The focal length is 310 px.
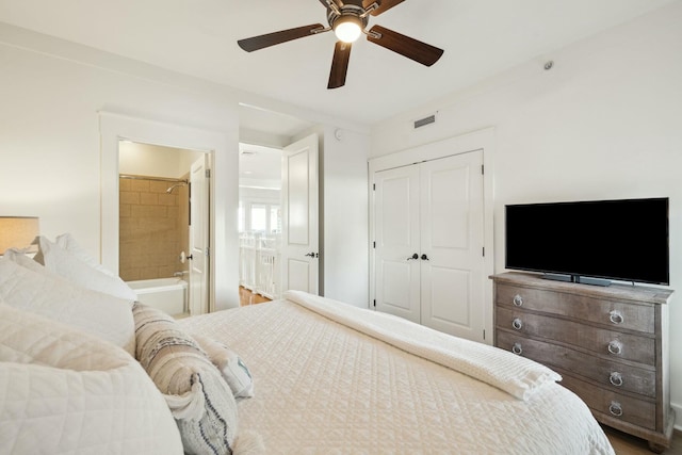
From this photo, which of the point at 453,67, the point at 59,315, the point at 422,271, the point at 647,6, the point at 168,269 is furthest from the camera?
the point at 168,269

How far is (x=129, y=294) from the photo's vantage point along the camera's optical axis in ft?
4.90

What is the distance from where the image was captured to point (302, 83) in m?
2.94

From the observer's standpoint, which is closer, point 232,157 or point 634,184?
point 634,184

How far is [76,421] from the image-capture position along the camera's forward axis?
0.41m

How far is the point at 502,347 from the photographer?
229cm

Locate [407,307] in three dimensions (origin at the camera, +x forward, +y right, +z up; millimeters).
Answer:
(3604, 771, -925)

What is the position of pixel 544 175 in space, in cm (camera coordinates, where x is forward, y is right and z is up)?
(252, 164, 42)

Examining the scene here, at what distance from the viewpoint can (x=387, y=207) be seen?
152 inches

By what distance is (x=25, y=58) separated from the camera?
2143 millimetres

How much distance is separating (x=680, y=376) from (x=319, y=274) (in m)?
2.99

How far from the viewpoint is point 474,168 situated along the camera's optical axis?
9.78 ft

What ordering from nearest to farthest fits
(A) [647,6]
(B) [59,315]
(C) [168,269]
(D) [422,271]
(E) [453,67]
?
1. (B) [59,315]
2. (A) [647,6]
3. (E) [453,67]
4. (D) [422,271]
5. (C) [168,269]

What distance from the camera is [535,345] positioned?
212 cm

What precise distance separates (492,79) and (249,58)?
2128 millimetres

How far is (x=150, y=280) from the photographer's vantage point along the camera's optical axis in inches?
169

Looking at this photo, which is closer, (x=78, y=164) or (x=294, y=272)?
(x=78, y=164)

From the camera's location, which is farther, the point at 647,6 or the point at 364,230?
the point at 364,230

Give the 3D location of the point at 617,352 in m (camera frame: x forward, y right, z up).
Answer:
(1.78, 1.58, -0.71)

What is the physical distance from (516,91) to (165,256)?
4.70 meters

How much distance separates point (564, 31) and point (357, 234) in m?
2.69

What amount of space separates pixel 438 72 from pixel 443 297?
2167mm

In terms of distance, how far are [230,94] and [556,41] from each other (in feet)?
9.06
